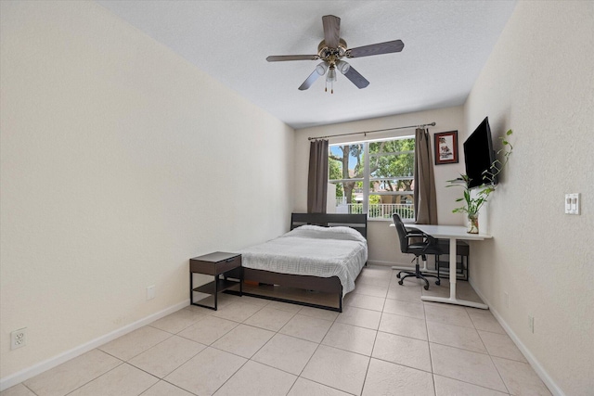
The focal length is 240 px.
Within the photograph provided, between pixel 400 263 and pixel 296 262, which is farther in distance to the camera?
pixel 400 263

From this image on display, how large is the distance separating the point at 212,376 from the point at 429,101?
14.5 feet

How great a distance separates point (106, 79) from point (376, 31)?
2.42 meters

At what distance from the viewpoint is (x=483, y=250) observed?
9.39ft

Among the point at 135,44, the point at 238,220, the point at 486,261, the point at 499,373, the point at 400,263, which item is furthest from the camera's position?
the point at 400,263

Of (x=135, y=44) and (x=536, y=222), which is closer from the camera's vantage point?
(x=536, y=222)

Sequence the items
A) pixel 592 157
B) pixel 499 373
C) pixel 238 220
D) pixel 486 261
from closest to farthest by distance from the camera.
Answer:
pixel 592 157 → pixel 499 373 → pixel 486 261 → pixel 238 220

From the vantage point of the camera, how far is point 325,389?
4.88 ft

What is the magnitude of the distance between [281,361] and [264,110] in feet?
12.1

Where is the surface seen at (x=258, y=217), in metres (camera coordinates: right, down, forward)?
(-0.65, 0.33, 4.10)

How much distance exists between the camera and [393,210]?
4629 mm

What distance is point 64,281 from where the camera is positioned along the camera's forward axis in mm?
1763

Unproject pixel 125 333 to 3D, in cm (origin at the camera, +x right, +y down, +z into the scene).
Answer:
(-150, 119, 212)

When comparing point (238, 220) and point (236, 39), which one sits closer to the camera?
point (236, 39)

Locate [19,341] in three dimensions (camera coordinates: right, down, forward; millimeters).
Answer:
(-1773, 917, 1542)

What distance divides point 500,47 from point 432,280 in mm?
2988

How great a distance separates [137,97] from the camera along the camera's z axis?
2.26 metres

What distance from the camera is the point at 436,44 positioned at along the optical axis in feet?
8.07

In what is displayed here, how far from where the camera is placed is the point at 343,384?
153cm

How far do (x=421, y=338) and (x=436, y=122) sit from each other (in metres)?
3.56

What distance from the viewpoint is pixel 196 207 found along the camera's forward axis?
2881 millimetres

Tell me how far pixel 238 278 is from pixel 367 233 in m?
2.63

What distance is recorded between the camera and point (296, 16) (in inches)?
81.6
